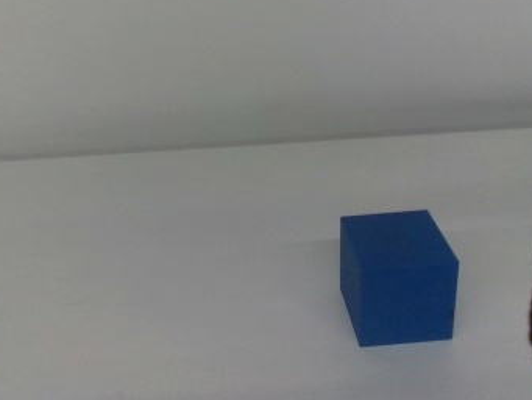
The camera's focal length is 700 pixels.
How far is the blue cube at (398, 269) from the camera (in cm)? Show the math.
Physical size ~ 6.8 cm
Endpoints: (394, 213), (405, 343)
Size in the image = sqrt((405 - 394)**2 + (343 - 213)**2) = 130 px
Distance from the camera = focal length * physical size / size in the image = 700 * 6.8 / 130 = 36.6 cm
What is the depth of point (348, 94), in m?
0.630
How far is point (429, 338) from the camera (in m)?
0.374
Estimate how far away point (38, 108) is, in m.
0.621
